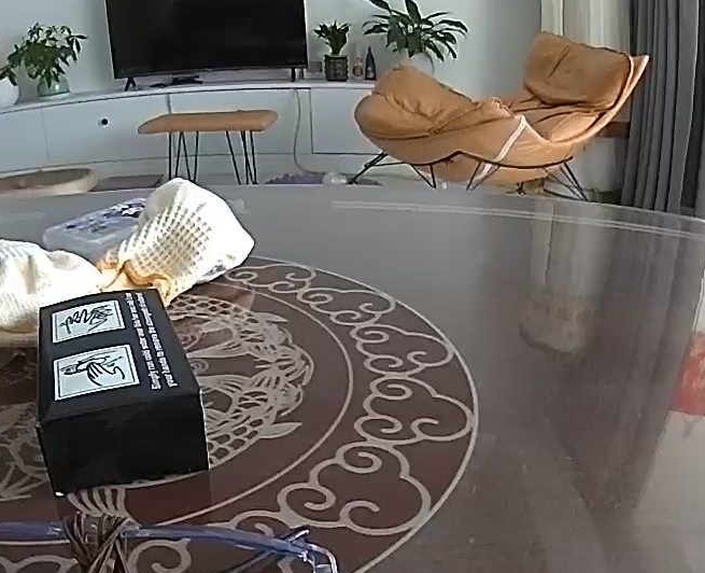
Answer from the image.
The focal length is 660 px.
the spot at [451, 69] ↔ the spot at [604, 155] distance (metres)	0.769
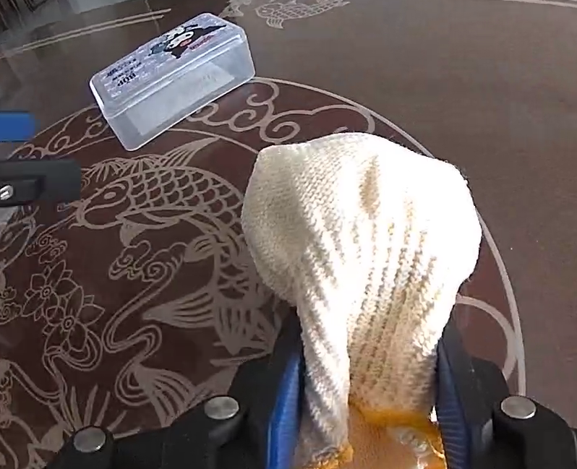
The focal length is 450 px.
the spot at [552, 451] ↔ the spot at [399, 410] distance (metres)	0.041
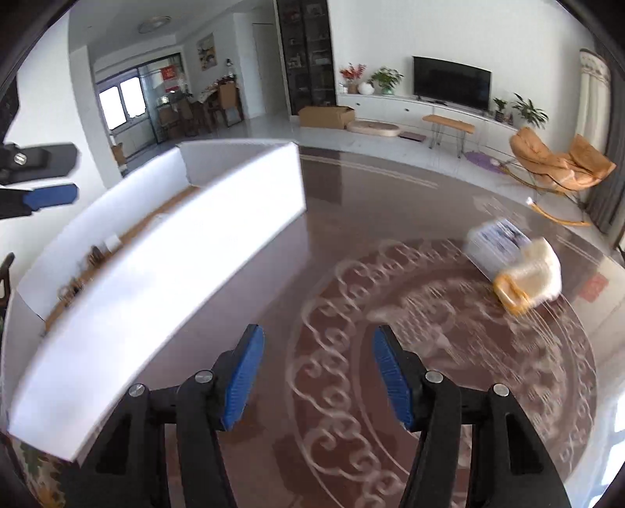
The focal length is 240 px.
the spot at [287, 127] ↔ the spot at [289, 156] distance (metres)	3.102
